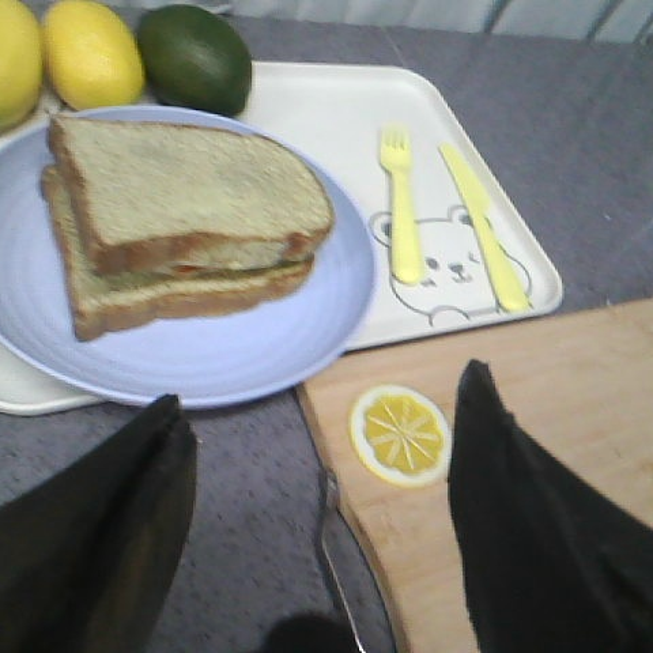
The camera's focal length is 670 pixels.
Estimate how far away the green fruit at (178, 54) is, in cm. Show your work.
Real size ≈ 7.3 cm
Edges: (138, 46), (250, 69)
Size in pixels = √((250 − 138)² + (69 − 46)²) = 114 px
Depth = focal length × real size ÷ size in pixels = 670 × 7.3 ÷ 114 = 42.9 cm
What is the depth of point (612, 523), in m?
0.080
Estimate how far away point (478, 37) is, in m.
0.694
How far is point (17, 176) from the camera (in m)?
0.375
